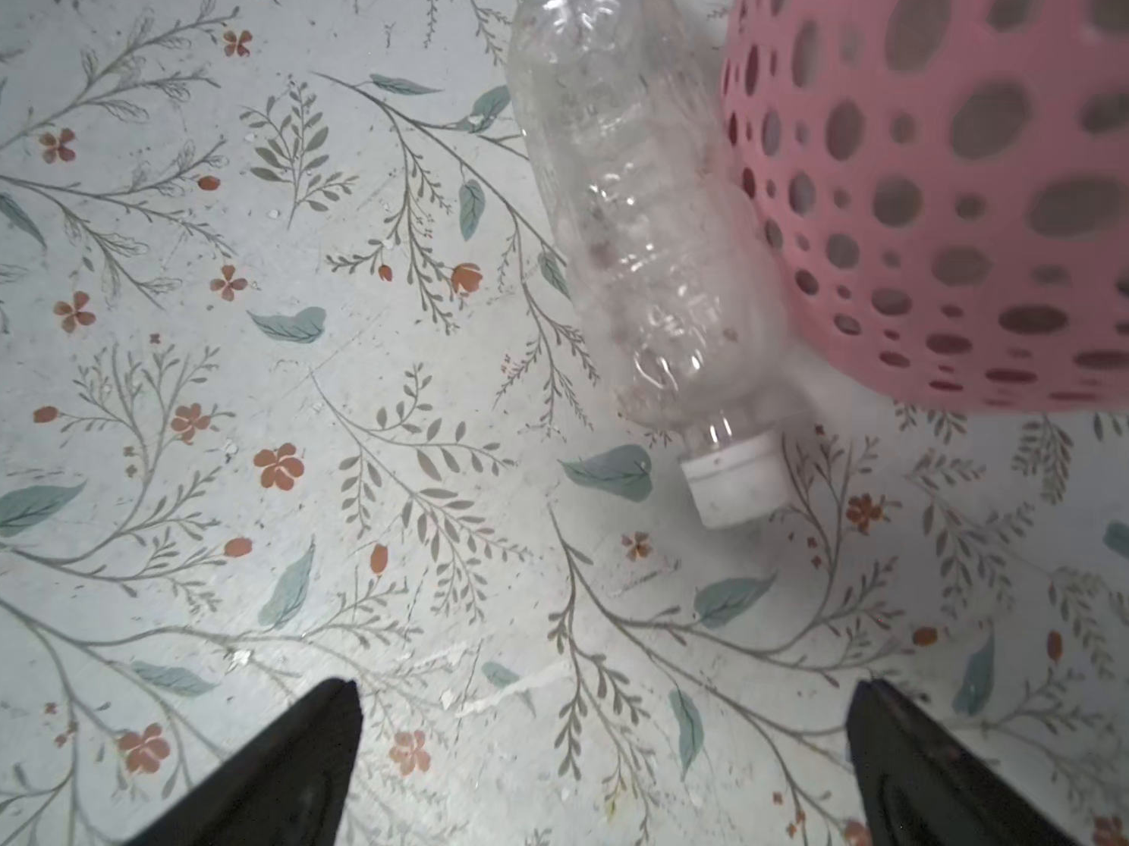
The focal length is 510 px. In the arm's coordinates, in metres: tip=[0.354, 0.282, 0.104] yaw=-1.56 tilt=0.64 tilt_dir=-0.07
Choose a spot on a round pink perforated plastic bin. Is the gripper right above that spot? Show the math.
Round pink perforated plastic bin: pixel (1051, 167)
Going straight down, the gripper lands at: (586, 612)
Gap right in the image ≈ 0.068 m
Gap up in the image ≈ 0.082 m
Image right, in the arm's axes = (cos(yaw), sin(yaw)) = (cos(-1.56), sin(-1.56)) = (0.011, -1.000)
Image up, in the arm's axes = (-sin(yaw), cos(yaw)) = (1.000, 0.011)
Move = gap right · image right + gap up · image up = 0.068 · (0.011, -1.000) + 0.082 · (1.000, 0.011) = (0.083, -0.067) m
Target = tip + move = (0.354, 0.282) + (0.083, -0.067) = (0.437, 0.215) m
Distance to move = √(0.083² + (-0.067)²) = 0.107 m
Lined up (within 0.02 m)? 0.107 ≥ 0.02, so no
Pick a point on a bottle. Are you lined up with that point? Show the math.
Bottle: pixel (671, 264)
Going straight down, the gripper lands at: (586, 612)
Gap right in the image ≈ 0.021 m
Gap up in the image ≈ 0.096 m
Image right, in the arm's axes = (cos(yaw), sin(yaw)) = (cos(-1.56), sin(-1.56)) = (0.011, -1.000)
Image up, in the arm's axes = (-sin(yaw), cos(yaw)) = (1.000, 0.011)
Move = gap right · image right + gap up · image up = 0.021 · (0.011, -1.000) + 0.096 · (1.000, 0.011) = (0.096, -0.020) m
Target = tip + move = (0.354, 0.282) + (0.096, -0.020) = (0.450, 0.262) m
Distance to move = √(0.096² + (-0.020)²) = 0.098 m
Lined up (within 0.02 m)? 0.098 ≥ 0.02, so no
